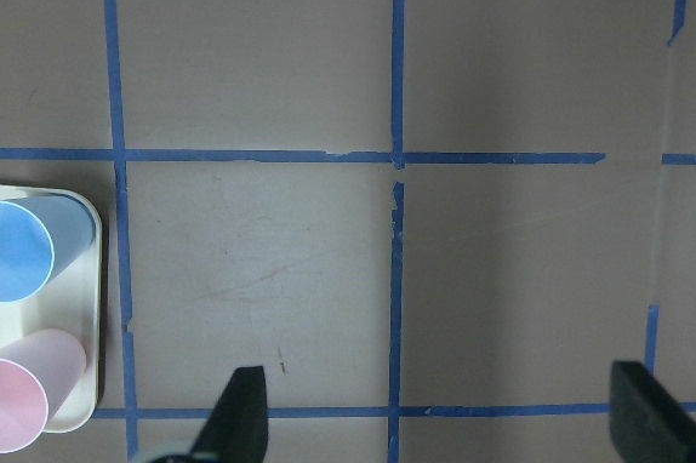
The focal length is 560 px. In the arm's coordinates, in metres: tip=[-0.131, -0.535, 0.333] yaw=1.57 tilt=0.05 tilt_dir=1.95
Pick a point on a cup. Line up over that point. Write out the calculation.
Cup: pixel (44, 365)
Going straight down, the gripper lands at: (388, 204)
Error right in the image ≈ -0.275 m
Error up in the image ≈ -0.112 m
Image right, in the arm's axes = (cos(yaw), sin(yaw)) = (cos(1.57), sin(1.57)) = (0.001, 1.000)
Image up, in the arm's axes = (-sin(yaw), cos(yaw)) = (-1.000, 0.001)
Move = error right × image right + error up × image up = -0.275 × (0.001, 1.000) + (-0.112) × (-1.000, 0.001) = (0.112, -0.275) m
Goal = tip + move = (-0.131, -0.535) + (0.112, -0.275) = (-0.019, -0.810) m
Length of the move = √(0.112² + (-0.275)²) = 0.297 m
Lined up before moving (within 0.02 m)? 0.297 ≥ 0.02, so no
